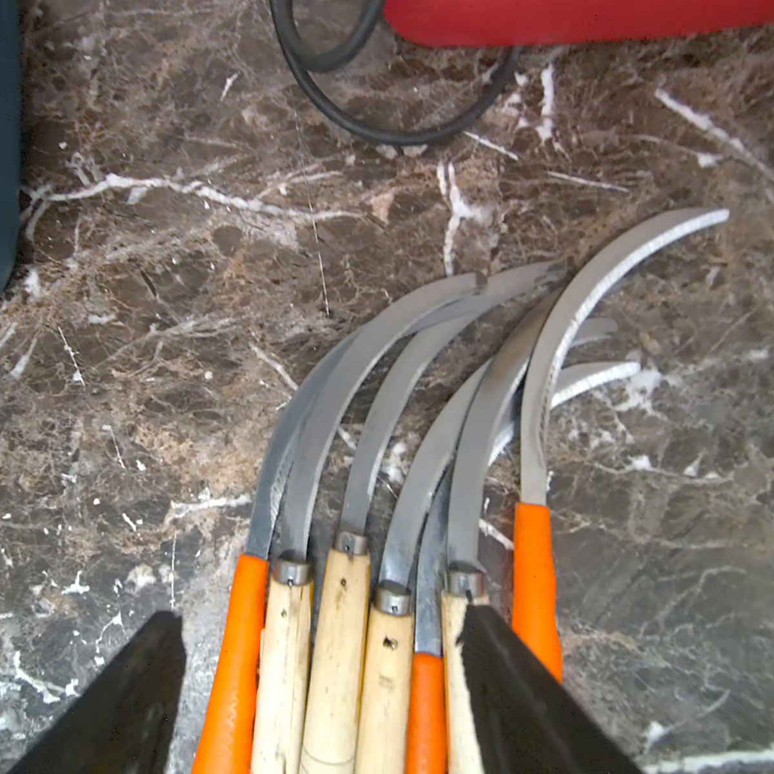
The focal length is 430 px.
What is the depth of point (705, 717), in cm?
19.3
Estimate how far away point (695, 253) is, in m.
0.21
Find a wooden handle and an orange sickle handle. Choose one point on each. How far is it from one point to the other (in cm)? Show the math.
Wooden handle: pixel (331, 721), depth ≈ 18.2 cm
Orange sickle handle: pixel (533, 619), depth ≈ 19.0 cm
Gap in the image plane ≈ 9.6 cm
Depth gap = 19.0 − 18.2 = 0.8 cm
Straight-line distance = √(gap in the image plane² + depth gap²) = √(9.6² + 0.8²) = 9.6 cm
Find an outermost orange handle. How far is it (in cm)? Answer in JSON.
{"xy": [228, 734], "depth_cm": 19.7}
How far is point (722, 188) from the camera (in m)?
0.21
